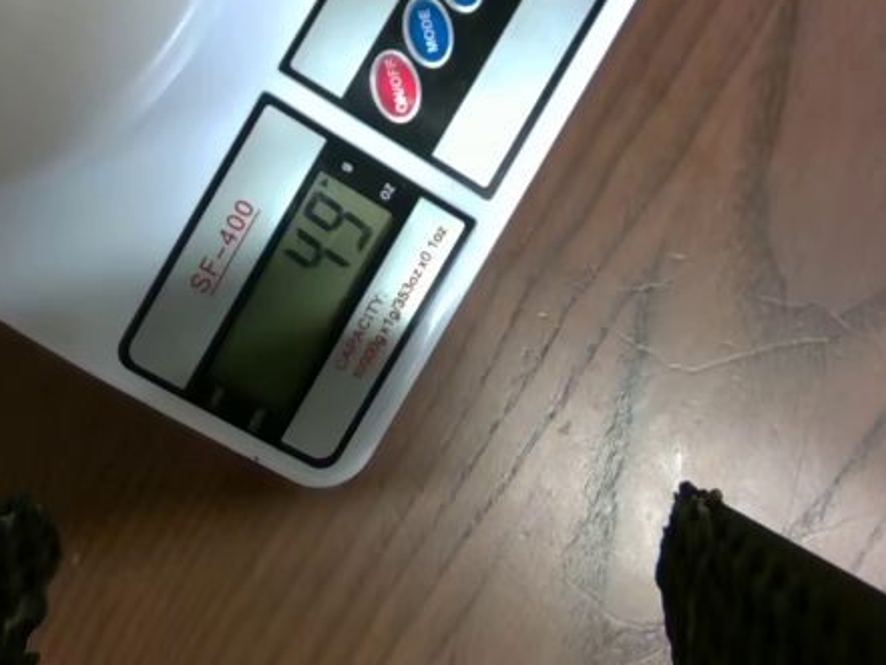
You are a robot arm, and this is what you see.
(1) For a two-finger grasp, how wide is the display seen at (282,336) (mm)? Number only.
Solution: 21
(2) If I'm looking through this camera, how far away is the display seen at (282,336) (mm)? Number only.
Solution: 148
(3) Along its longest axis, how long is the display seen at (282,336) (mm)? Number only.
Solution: 53
